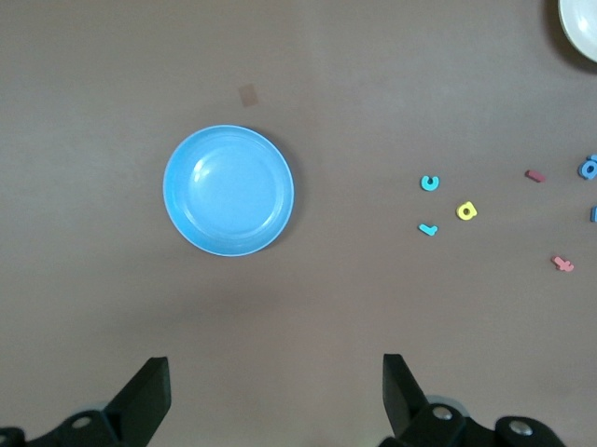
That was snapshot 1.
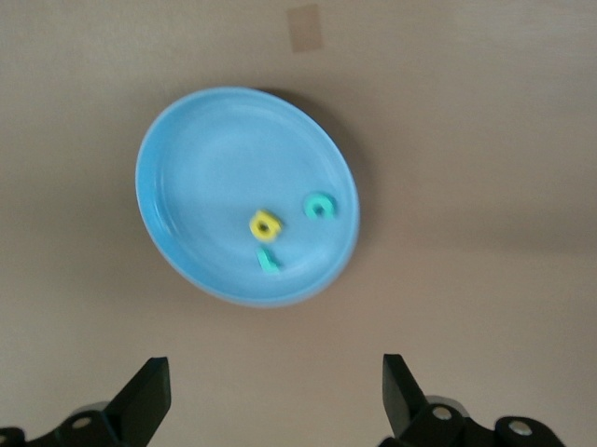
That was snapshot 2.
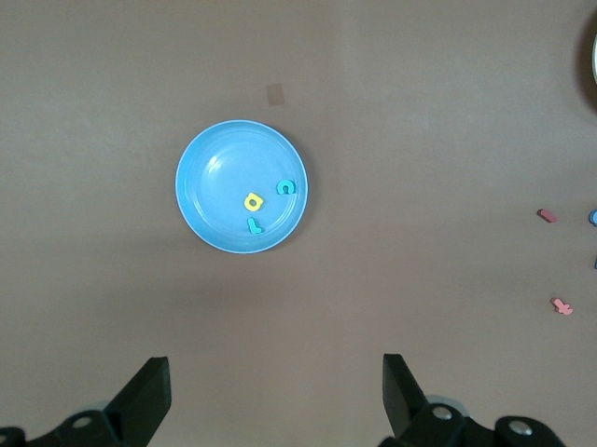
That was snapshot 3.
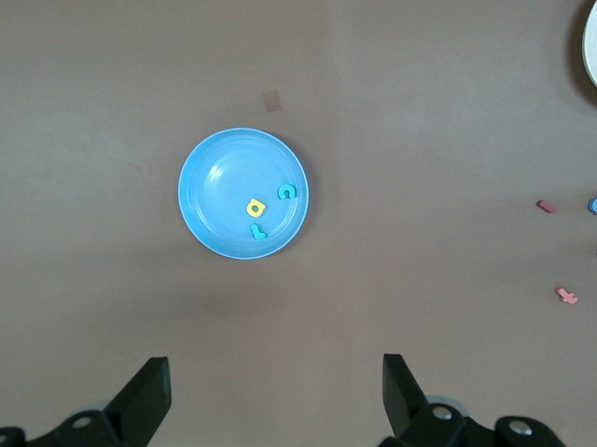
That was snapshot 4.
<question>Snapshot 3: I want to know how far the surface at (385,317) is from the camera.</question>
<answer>Approx. 58.3 cm.</answer>
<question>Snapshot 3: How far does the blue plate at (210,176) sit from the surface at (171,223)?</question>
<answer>Approx. 10.2 cm.</answer>
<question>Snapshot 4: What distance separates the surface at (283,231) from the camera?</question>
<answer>Approx. 56.1 cm.</answer>
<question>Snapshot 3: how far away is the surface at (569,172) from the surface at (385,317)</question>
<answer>Approx. 35.1 cm.</answer>
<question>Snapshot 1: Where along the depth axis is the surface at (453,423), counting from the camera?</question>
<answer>Approx. 9.9 cm.</answer>
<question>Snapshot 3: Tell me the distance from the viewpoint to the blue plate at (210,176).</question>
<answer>Approx. 55.2 cm.</answer>
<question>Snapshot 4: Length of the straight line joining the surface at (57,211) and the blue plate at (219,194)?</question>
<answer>Approx. 27.2 cm.</answer>
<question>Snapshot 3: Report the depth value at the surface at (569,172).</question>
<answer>Approx. 53.0 cm.</answer>
